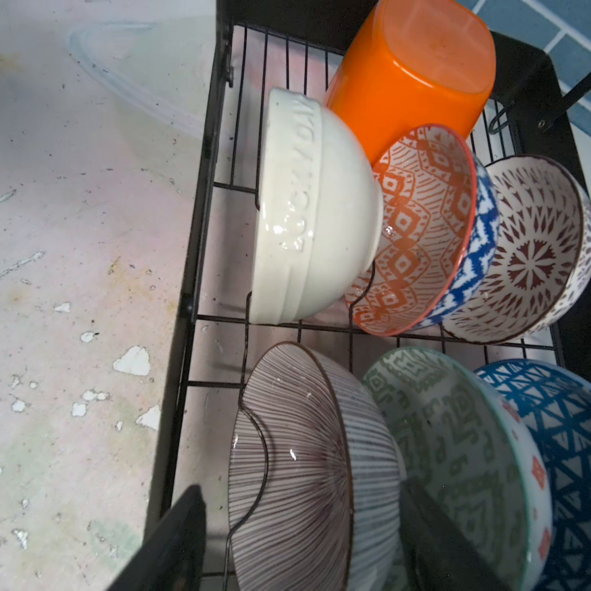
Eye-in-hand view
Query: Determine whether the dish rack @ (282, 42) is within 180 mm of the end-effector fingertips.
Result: no
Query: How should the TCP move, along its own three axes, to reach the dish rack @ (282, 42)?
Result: left: 10 mm / up: 153 mm / forward: 304 mm
